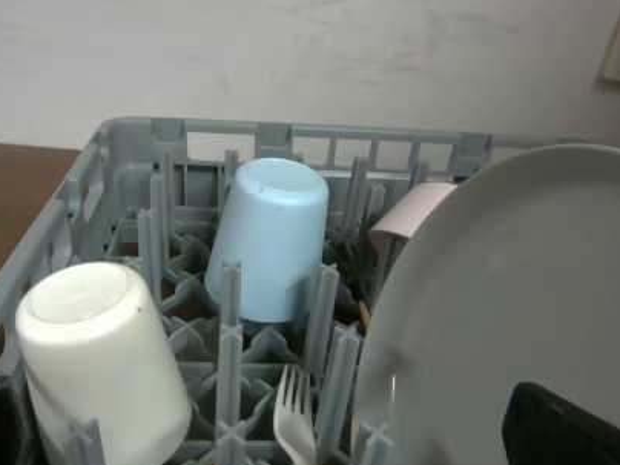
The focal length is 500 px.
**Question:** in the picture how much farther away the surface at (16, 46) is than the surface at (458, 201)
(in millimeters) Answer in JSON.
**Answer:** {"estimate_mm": 309}

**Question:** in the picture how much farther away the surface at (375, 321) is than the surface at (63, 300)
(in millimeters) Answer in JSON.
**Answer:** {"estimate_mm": 61}

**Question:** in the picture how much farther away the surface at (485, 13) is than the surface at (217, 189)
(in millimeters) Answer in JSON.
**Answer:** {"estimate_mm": 88}

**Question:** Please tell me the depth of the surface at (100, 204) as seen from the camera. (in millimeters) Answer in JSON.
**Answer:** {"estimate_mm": 358}

